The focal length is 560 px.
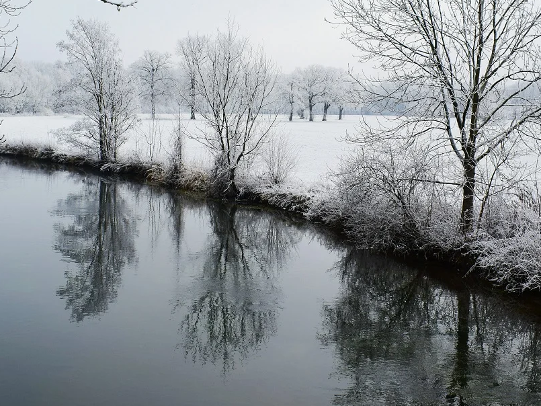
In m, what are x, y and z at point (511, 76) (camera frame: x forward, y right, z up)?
(11.01, 4.83, 2.53)

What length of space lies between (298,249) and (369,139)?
3.53 meters

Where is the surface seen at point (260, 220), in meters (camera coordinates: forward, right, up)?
(17.13, -0.29, -0.51)

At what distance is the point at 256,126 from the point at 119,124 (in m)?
9.50

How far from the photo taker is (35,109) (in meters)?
65.3

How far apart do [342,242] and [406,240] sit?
1.99 m

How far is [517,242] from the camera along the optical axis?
403 inches

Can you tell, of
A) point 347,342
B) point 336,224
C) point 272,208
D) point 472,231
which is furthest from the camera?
point 272,208

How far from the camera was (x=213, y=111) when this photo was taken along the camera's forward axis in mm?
19772

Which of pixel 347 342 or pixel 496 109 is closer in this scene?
pixel 347 342

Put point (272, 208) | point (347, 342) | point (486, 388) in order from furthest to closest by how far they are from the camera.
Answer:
1. point (272, 208)
2. point (347, 342)
3. point (486, 388)

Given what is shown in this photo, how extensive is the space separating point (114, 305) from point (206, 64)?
500 inches

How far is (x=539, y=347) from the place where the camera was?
850 cm

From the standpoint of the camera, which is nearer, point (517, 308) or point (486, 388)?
point (486, 388)

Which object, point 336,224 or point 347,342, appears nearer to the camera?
point 347,342

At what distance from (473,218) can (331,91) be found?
57.9 m

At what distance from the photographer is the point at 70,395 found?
686cm

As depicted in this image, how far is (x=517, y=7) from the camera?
35.7 feet

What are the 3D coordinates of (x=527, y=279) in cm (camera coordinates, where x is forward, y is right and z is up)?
(1041, 473, -140)

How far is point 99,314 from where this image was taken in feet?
31.0

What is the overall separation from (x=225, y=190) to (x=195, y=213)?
93.4 inches

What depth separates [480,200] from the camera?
12.1 metres

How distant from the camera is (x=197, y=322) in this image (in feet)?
30.2
